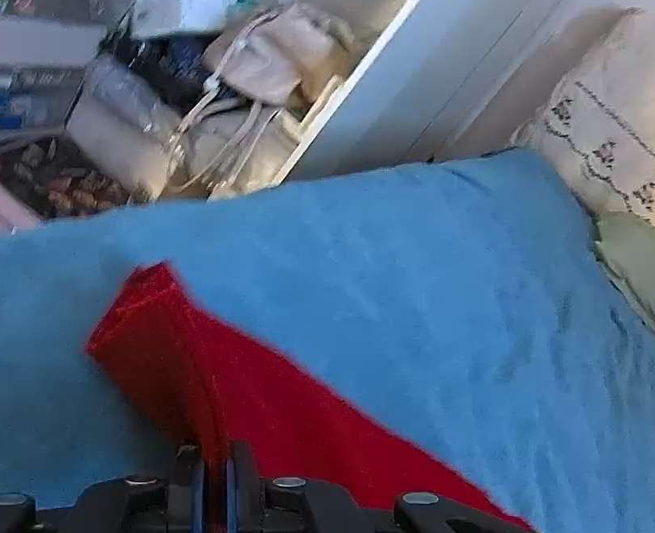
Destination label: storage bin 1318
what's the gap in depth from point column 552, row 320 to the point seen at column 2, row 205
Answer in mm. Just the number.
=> 190
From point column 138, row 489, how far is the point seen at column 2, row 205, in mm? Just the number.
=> 833
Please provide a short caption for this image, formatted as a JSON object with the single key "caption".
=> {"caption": "A gripper holding a red cloth above a blue covered surface"}
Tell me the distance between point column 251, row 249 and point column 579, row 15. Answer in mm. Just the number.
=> 1697
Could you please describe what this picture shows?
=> A black gripper holds a piece of red fabric over a blue-covered bed, with a cluttered collection of items, including a beige bag, at the upper left and embroidered white fabric at the upper right.
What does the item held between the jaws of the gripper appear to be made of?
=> Soft woven fabric
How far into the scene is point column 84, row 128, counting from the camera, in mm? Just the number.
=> 954
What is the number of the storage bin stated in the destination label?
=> The storage bin number is 1318.
